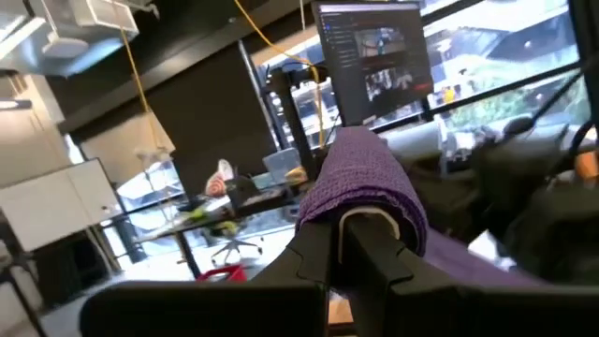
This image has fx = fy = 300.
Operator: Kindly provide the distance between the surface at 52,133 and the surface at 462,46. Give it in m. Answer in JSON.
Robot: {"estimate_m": 4.82}
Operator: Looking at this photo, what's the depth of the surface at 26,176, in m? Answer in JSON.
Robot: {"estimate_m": 3.62}
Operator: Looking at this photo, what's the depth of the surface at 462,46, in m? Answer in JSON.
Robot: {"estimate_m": 2.70}
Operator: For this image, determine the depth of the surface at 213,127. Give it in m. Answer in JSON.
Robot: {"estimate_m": 3.47}
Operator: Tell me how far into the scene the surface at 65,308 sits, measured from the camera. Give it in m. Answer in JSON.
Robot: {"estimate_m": 3.66}
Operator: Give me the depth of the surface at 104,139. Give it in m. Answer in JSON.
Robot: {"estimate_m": 3.89}
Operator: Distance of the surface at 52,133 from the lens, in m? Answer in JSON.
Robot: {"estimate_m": 3.83}
